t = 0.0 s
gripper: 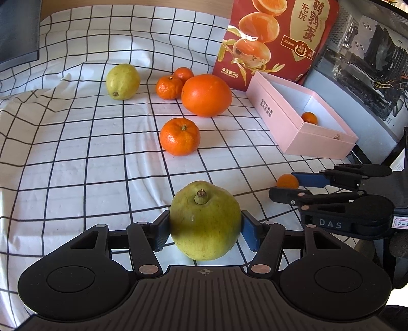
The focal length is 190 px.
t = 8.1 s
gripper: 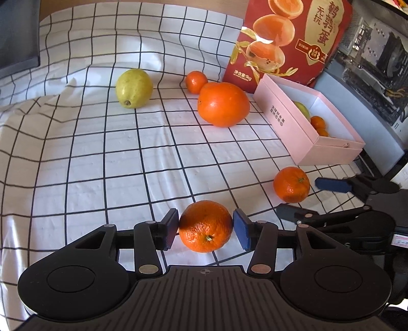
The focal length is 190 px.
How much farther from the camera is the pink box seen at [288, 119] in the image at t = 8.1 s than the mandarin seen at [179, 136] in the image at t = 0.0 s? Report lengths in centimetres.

9.0 centimetres

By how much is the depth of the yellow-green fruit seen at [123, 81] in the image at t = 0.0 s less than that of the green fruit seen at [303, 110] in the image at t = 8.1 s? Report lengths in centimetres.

4.4 centimetres

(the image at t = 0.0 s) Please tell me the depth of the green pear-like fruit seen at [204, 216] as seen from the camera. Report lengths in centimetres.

approximately 11.2 centimetres

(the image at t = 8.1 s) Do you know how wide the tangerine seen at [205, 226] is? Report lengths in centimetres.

approximately 3.9 centimetres

